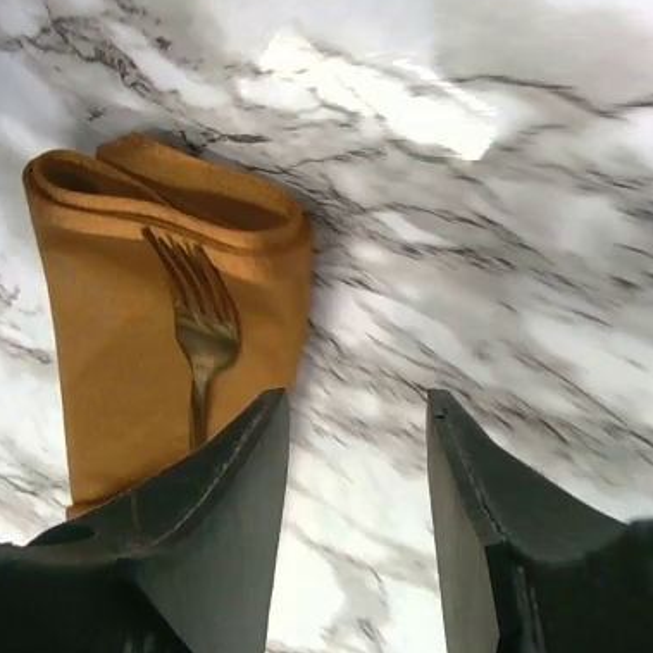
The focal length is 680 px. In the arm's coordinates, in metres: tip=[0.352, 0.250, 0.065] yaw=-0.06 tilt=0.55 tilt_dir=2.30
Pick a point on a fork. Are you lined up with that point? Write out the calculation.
Fork: pixel (204, 312)
Where the gripper would land: (429, 311)
Error right in the picture ≈ -0.065 m
Error up in the picture ≈ -0.006 m
Picture right, in the arm's axes = (cos(yaw), sin(yaw)) = (cos(-0.06), sin(-0.06)) = (0.998, -0.060)
Picture up, in the arm's axes = (-sin(yaw), cos(yaw)) = (0.060, 0.998)
Move = error right × picture right + error up × picture up = -0.065 × (0.998, -0.060) + (-0.006) × (0.060, 0.998) = (-0.065, -0.002) m
Target = tip + move = (0.352, 0.250) + (-0.065, -0.002) = (0.287, 0.248) m
Distance to move = √((-0.065)² + (-0.002)²) = 0.065 m
Lined up (within 0.02 m)? 0.065 ≥ 0.02, so no
